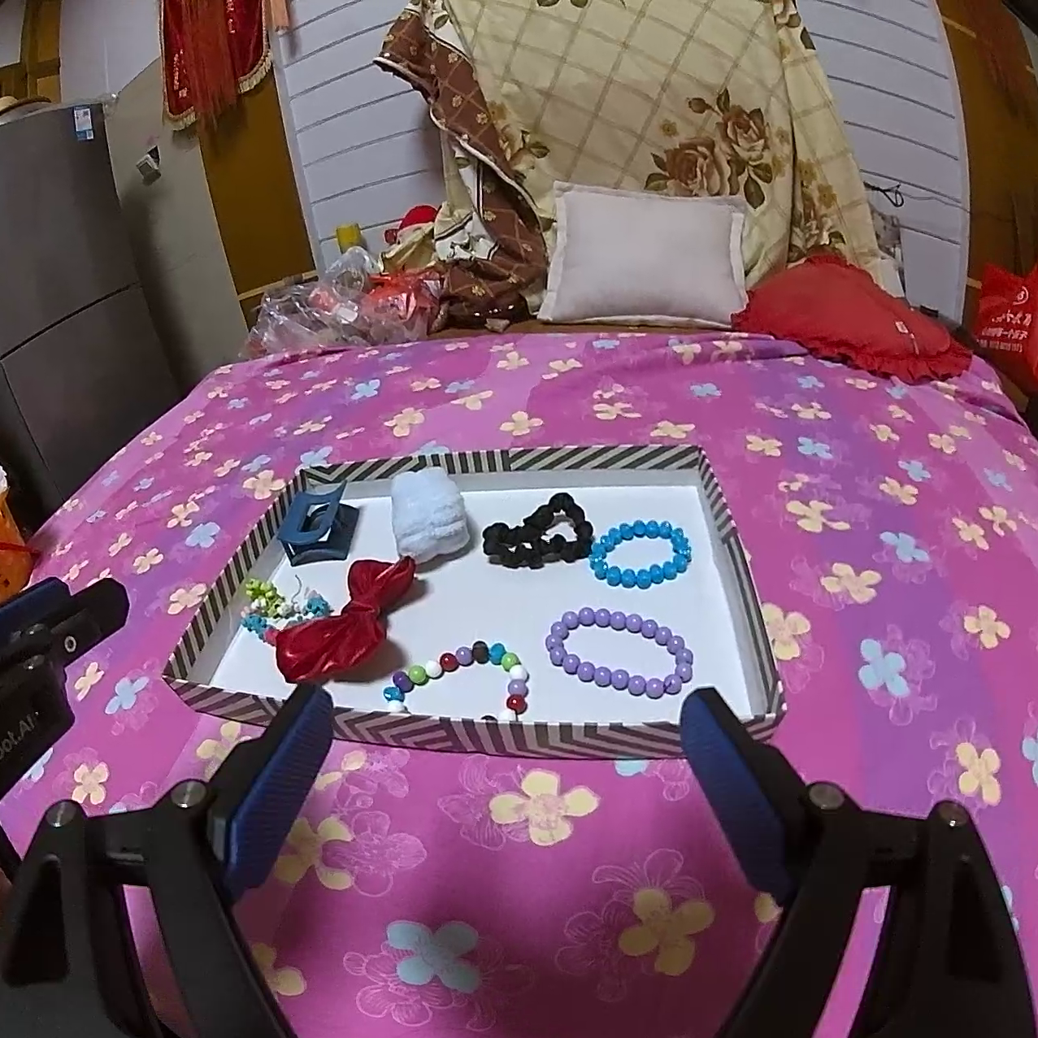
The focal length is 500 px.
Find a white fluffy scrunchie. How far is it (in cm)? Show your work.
Position in the image: (427, 511)
Edges: (392, 522), (464, 507)
Size in the image = sqrt((464 - 392)^2 + (522 - 507)^2) = 74 px
Actual size ≈ 4.8 cm
Distance from the camera = focal length * actual size / size in the image = 500 * 4.8 / 74 = 32.4 cm
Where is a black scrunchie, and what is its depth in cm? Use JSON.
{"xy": [523, 545], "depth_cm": 31.5}
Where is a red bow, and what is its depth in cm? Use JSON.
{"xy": [323, 647], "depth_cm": 26.3}
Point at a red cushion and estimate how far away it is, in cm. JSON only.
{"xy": [830, 306], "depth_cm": 57.9}
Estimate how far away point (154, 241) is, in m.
1.192
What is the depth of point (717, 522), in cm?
29.8
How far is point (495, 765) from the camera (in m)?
0.221
